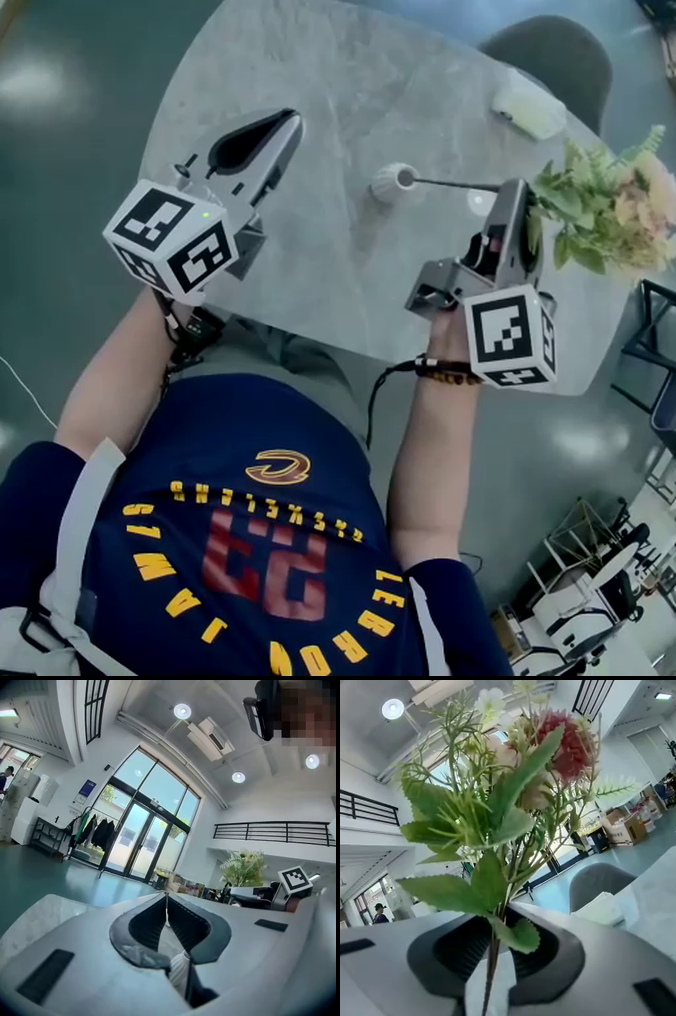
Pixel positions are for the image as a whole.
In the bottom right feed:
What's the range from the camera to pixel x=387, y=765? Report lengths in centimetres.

298.3 cm

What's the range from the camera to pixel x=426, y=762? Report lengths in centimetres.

312.6 cm

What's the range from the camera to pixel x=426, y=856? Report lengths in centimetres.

305.1 cm

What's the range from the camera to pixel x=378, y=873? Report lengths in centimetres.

319.4 cm

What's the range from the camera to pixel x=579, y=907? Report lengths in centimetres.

65.0 cm

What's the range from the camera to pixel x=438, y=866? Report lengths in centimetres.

302.8 cm

